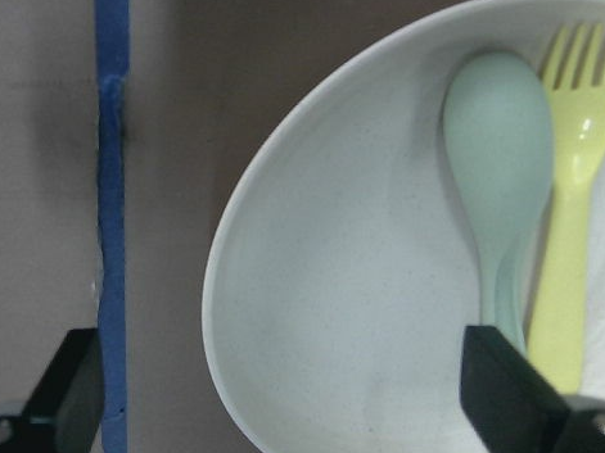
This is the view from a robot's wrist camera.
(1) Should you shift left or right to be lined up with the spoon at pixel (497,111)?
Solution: Right
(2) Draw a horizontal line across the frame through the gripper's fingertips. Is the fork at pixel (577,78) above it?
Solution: Yes
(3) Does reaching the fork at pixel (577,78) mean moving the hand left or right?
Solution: Right
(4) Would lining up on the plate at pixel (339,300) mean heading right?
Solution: Yes
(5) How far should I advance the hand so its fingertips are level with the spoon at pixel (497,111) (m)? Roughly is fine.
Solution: 0.04 m
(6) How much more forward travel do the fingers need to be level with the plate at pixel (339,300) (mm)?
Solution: 70 mm
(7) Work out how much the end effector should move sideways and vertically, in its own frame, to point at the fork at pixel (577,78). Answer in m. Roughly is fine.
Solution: Right: 0.10 m, then up: 0.07 m
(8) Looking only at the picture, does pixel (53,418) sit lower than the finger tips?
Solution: Yes
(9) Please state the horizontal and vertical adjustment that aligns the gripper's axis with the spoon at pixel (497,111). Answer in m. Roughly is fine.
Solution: Right: 0.07 m, then up: 0.06 m
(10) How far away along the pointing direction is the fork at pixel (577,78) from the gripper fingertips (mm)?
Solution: 52 mm
